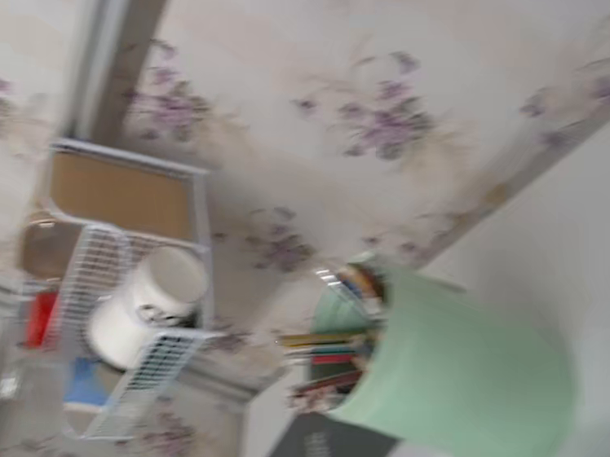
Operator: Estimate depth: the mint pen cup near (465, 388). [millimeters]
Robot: Approx. 350mm
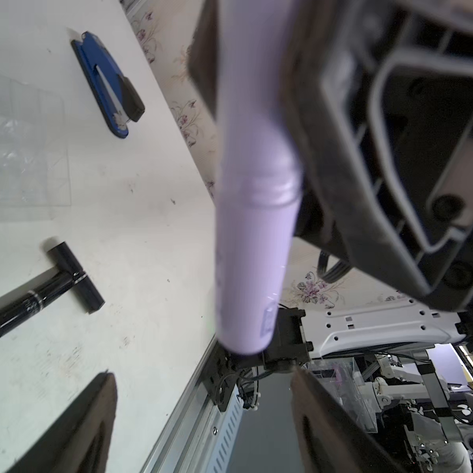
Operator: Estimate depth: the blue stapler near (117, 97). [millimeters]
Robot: Approx. 421mm
